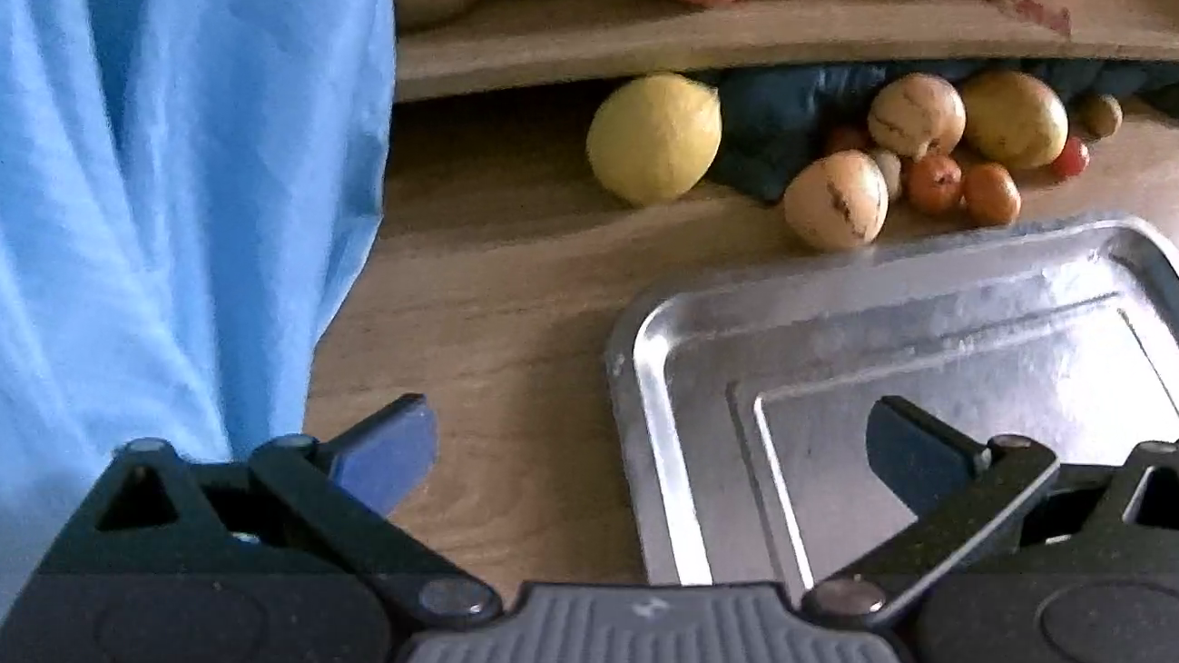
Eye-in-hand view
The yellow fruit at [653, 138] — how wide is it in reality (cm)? ~5.6 cm
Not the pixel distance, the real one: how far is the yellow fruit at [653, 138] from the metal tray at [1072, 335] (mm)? ~216 mm
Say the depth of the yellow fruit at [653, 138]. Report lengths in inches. ~11.4 in
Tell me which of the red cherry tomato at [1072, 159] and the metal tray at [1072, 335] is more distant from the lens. the red cherry tomato
